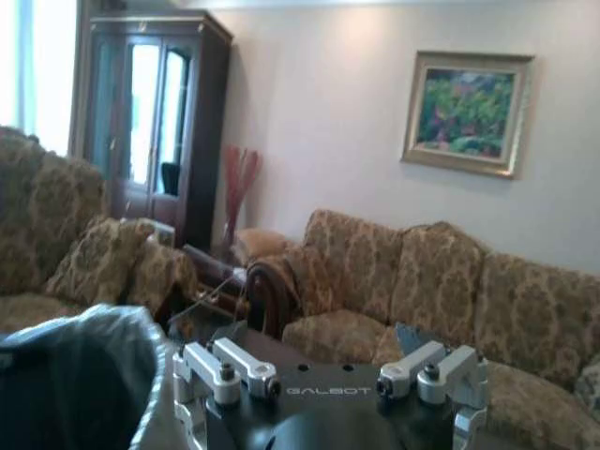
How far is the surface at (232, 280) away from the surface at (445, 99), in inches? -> roughly 77.0 inches
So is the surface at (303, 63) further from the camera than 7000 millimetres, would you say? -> no
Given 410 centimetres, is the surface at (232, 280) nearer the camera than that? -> yes
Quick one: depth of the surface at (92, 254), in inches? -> roughly 61.8 inches
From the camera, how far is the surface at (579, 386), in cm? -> roughly 173.0 centimetres
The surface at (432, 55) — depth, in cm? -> roughly 243.5 centimetres
